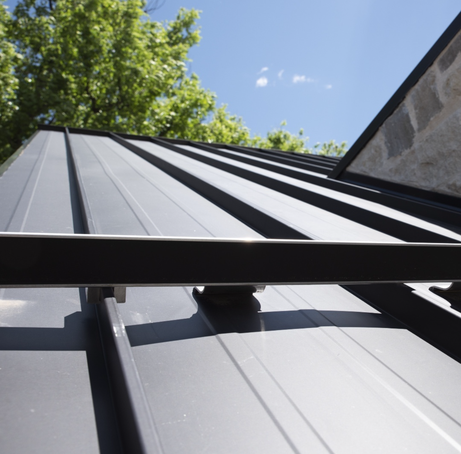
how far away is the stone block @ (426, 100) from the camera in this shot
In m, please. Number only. 2.74
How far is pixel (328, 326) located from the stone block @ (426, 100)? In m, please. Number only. 1.42
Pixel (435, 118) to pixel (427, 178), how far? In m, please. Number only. 0.26
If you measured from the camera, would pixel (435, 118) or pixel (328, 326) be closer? pixel (328, 326)
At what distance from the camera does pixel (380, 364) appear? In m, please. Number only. 1.61
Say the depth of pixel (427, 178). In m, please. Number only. 2.74
